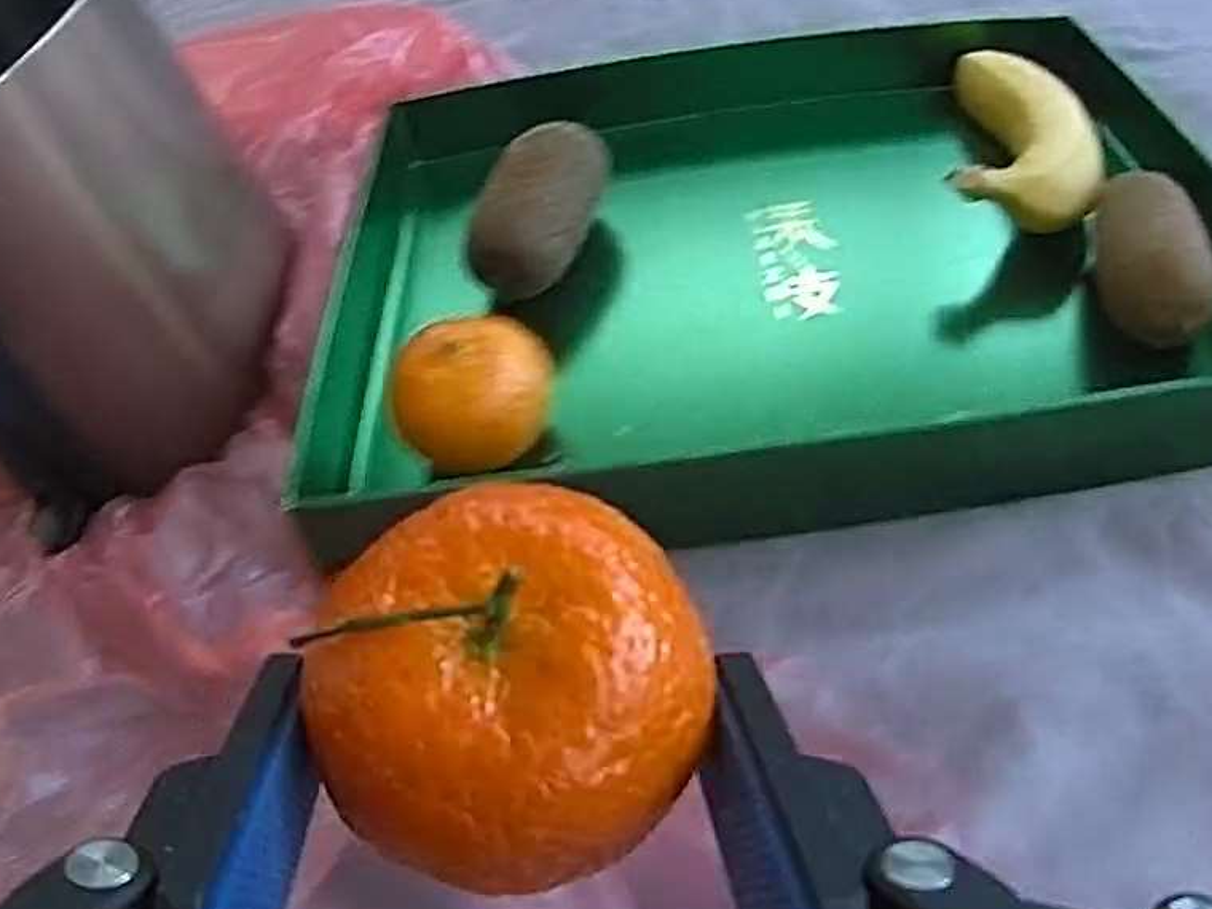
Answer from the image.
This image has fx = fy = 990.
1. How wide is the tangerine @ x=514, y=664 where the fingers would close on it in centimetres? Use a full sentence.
Edge to edge, the tangerine @ x=514, y=664 spans 4.4 centimeters.
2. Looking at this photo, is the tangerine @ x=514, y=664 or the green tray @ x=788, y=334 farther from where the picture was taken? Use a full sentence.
When the tangerine @ x=514, y=664 and the green tray @ x=788, y=334 are compared by camera distance, the farther is the green tray.
